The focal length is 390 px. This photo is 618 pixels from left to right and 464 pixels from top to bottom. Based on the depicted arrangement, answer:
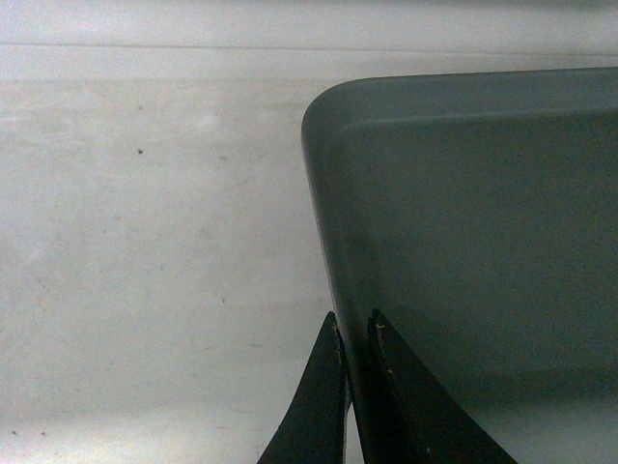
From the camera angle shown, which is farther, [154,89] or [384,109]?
[154,89]

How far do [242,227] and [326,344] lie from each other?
0.327 feet

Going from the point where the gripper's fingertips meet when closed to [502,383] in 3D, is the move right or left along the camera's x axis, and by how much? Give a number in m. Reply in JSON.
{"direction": "right", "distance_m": 0.039}

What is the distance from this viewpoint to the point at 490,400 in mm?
95

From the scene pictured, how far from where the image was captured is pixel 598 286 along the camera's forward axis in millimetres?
118

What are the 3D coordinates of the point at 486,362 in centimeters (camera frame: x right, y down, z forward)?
(4.4, 3.2, 10.0)

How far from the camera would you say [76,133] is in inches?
8.30

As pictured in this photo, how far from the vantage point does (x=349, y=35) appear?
0.25 meters

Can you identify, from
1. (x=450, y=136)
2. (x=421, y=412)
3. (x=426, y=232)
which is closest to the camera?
(x=421, y=412)

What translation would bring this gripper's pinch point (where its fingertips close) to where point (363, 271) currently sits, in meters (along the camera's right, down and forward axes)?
(0.006, -0.013, 0.017)

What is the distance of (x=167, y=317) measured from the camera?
15.0 centimetres

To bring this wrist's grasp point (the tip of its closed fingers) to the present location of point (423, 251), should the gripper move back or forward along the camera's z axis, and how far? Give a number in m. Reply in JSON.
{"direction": "forward", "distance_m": 0.021}

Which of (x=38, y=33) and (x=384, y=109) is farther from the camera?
(x=38, y=33)

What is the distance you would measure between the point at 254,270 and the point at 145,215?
0.06 metres

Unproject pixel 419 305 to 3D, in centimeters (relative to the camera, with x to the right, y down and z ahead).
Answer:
(2.9, 1.9, 11.0)

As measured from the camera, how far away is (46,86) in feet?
0.78

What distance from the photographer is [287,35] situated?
0.24m

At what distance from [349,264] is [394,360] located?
0.04 m

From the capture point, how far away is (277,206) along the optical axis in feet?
0.58

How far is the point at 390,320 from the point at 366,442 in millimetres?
37

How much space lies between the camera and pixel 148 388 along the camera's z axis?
0.14 meters

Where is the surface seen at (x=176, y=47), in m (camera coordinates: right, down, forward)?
(-0.086, -0.120, 0.241)

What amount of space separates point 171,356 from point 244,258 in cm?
4.7

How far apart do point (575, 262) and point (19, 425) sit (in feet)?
0.61

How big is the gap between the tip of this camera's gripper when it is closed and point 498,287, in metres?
0.05

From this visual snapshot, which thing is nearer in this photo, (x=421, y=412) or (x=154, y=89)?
(x=421, y=412)

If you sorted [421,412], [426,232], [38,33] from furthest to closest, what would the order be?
[38,33], [426,232], [421,412]
